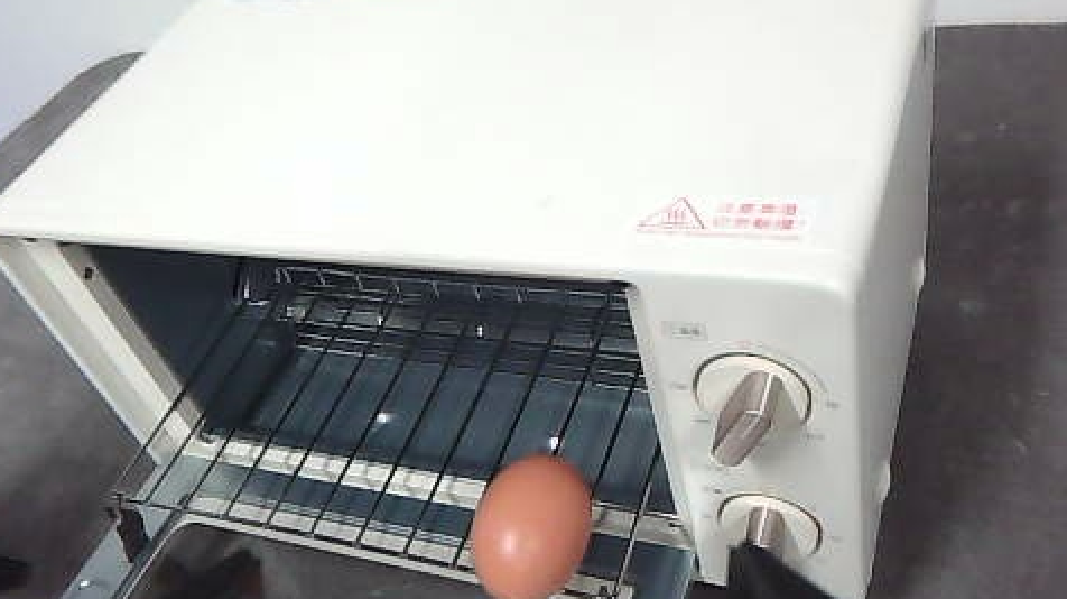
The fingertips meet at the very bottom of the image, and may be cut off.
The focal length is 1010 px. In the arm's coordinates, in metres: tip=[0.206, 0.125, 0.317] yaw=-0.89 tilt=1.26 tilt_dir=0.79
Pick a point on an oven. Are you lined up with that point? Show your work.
Oven: at (541, 90)
Where the gripper would land if it went straight down: below the image
Gap right in the image ≈ -0.006 m
Gap up in the image ≈ 0.277 m
Image right, in the arm's axes = (cos(yaw), sin(yaw)) = (cos(-0.89), sin(-0.89)) = (0.629, -0.777)
Image up, in the arm's axes = (-sin(yaw), cos(yaw)) = (0.777, 0.629)
Move = gap right × image right + gap up × image up = -0.006 × (0.629, -0.777) + 0.277 × (0.777, 0.629) = (0.211, 0.179) m
Goal = tip + move = (0.206, 0.125) + (0.211, 0.179) = (0.417, 0.304) m
Distance to move = √(0.211² + 0.179²) = 0.277 m
Lined up (within 0.02 m)? 0.277 ≥ 0.02, so no
